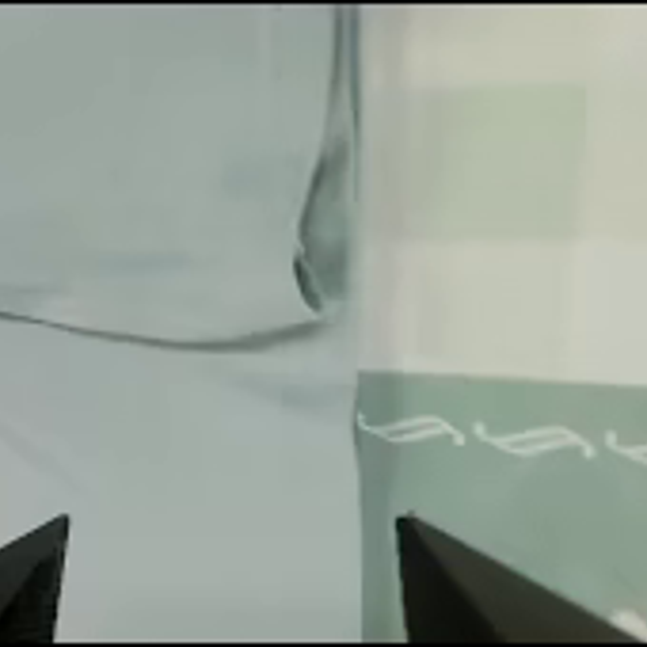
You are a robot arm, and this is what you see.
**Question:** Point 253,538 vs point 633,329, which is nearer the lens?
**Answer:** point 633,329

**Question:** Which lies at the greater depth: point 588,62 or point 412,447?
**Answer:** point 412,447

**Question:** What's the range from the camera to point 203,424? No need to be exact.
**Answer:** 0.31 m

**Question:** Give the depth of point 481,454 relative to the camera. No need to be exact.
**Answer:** 0.28 m

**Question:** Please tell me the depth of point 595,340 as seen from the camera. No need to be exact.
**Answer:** 0.26 m

